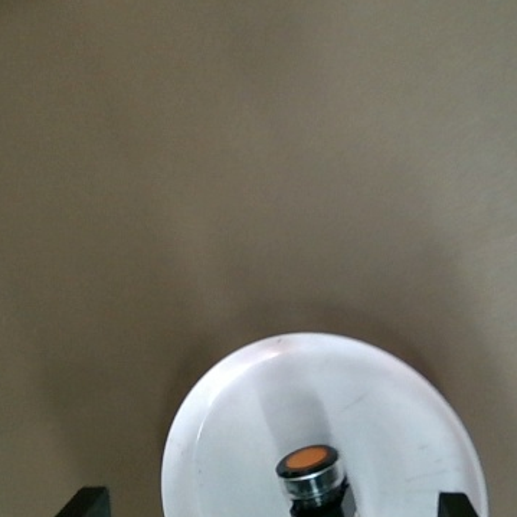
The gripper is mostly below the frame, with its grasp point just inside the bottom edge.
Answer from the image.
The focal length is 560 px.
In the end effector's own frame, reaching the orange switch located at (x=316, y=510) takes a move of 1.2cm to the right, 6.3cm down and 11.9cm forward.
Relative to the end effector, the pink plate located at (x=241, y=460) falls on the left.
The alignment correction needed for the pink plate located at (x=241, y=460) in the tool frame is 3.2cm to the left and 5.4cm down.
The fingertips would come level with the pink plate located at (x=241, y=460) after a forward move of 16.4cm.
